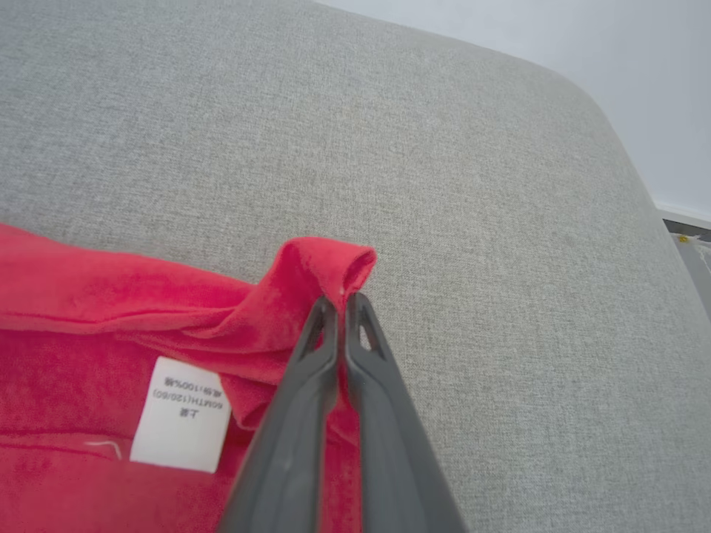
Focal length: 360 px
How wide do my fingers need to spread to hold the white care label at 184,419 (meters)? 0.026 m.
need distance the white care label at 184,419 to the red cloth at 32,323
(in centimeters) 5.9 cm.
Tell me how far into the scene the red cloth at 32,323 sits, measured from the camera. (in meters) 0.115 m.
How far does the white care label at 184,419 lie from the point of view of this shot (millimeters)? 115 mm.
